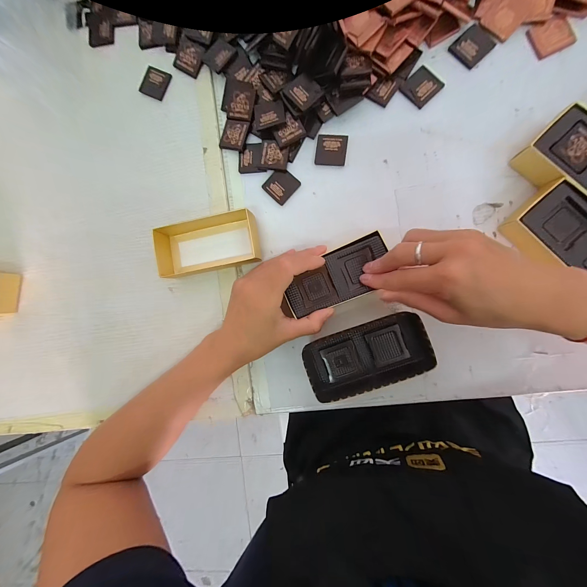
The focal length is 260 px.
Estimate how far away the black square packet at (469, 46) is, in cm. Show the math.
Edge pixels: (458, 61), (488, 32)
Real span ~ 4.4 cm
Span in the image = sqrt((488 - 458)**2 + (61 - 32)**2) = 42 px
Distance = focal length * real span / span in the image = 260 * 4.4 / 42 = 27.2 cm
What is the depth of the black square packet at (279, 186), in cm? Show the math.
Edge pixels: (291, 174), (270, 197)
Real span ~ 3.6 cm
Span in the image = sqrt((291 - 270)**2 + (197 - 174)**2) = 31 px
Distance = focal length * real span / span in the image = 260 * 3.6 / 31 = 30.2 cm
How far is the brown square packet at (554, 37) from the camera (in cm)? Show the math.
Edge pixels: (531, 45), (571, 27)
Real span ~ 4.5 cm
Span in the image = sqrt((571 - 531)**2 + (45 - 27)**2) = 44 px
Distance = focal length * real span / span in the image = 260 * 4.5 / 44 = 26.6 cm
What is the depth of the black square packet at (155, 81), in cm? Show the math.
Edge pixels: (160, 69), (149, 97)
Real span ~ 3.7 cm
Span in the image = sqrt((160 - 149)**2 + (97 - 69)**2) = 30 px
Distance = focal length * real span / span in the image = 260 * 3.7 / 30 = 32.1 cm
